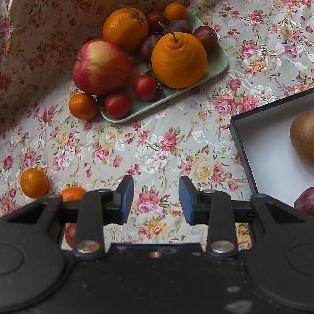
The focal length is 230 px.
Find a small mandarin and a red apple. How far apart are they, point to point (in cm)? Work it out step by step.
Small mandarin: at (83, 106), depth ≈ 29.1 cm
Red apple: at (101, 68), depth ≈ 26.0 cm
Difference in the image plane ≈ 5.3 cm
Depth difference = 29.1 − 26.0 = 3.1 cm
Total distance = √(difference in the image plane² + depth difference²) = √(5.3² + 3.1²) = 6.1 cm
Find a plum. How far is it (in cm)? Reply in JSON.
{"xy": [312, 201], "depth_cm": 18.7}
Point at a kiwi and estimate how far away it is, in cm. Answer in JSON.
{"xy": [313, 136], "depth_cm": 19.6}
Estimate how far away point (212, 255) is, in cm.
5.2
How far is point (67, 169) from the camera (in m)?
0.299
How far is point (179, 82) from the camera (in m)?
0.270
